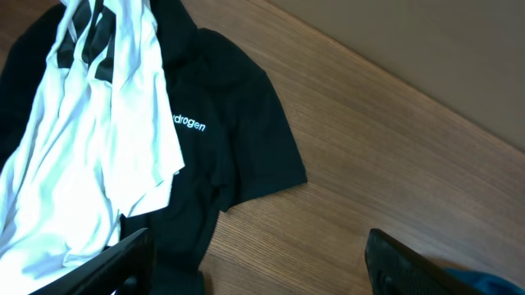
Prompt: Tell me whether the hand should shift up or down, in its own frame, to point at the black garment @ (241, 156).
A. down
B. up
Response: A. down

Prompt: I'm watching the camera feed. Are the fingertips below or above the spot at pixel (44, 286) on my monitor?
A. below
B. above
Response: B. above

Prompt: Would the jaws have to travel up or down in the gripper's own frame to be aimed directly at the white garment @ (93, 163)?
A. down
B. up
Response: A. down

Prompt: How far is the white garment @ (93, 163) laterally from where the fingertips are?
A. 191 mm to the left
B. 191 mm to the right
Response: A. 191 mm to the left

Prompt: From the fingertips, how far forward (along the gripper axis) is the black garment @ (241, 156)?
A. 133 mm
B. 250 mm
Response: B. 250 mm

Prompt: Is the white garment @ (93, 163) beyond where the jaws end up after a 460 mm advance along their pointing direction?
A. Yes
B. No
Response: B. No

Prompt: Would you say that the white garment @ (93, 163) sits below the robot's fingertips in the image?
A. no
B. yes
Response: A. no

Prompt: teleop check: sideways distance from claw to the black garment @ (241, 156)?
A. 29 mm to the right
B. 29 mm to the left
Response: B. 29 mm to the left

